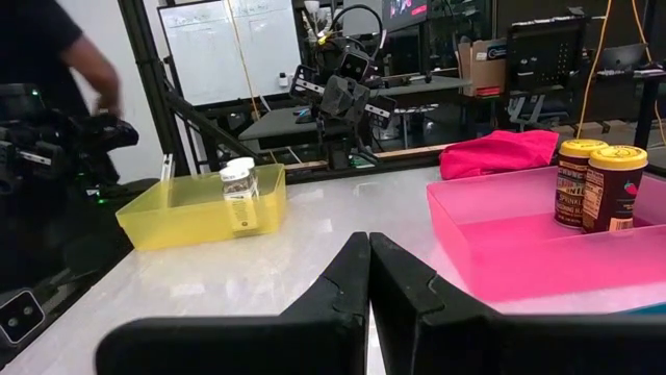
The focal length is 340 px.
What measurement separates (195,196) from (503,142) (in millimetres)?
625

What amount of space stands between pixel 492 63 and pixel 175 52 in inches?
111.68

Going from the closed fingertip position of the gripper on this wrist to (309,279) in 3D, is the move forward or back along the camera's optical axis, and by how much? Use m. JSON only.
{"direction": "forward", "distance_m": 0.302}

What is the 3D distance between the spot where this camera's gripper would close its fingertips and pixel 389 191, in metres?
0.56

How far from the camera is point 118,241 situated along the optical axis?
0.65 meters

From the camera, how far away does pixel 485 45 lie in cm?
201.6

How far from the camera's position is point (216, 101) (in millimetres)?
3410

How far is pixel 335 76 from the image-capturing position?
556mm

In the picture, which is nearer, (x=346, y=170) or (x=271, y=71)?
(x=346, y=170)

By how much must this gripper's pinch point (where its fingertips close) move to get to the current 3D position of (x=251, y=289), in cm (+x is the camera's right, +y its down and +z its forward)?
(-11.6, 10.2, 29.9)

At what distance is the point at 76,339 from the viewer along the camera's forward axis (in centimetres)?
36.3

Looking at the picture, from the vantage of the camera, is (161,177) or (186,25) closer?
(161,177)

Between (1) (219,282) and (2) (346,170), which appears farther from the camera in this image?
(2) (346,170)

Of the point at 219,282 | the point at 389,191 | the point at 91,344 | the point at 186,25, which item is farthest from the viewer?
the point at 186,25

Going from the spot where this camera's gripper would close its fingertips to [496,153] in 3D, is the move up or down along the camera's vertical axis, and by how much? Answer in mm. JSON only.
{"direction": "up", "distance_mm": 88}

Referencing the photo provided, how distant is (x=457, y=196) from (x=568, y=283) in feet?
0.59

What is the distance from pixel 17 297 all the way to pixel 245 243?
26.3 centimetres

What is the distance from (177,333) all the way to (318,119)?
0.71 meters

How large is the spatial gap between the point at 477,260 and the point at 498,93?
6.854 ft

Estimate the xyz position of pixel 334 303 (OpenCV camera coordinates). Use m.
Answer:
(-0.001, 0.021, 0.062)

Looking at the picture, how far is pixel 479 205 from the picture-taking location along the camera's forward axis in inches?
18.94

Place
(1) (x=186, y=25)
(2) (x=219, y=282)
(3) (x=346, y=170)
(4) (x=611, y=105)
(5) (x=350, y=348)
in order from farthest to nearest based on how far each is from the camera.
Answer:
(1) (x=186, y=25) → (4) (x=611, y=105) → (3) (x=346, y=170) → (2) (x=219, y=282) → (5) (x=350, y=348)

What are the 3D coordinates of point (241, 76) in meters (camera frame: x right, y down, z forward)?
(-0.952, -1.104, 3.309)

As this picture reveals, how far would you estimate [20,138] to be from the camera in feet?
1.97

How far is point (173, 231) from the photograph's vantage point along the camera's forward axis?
0.53 metres

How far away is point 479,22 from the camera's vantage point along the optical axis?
8.393ft

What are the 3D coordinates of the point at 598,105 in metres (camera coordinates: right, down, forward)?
(2.183, -0.700, 2.811)
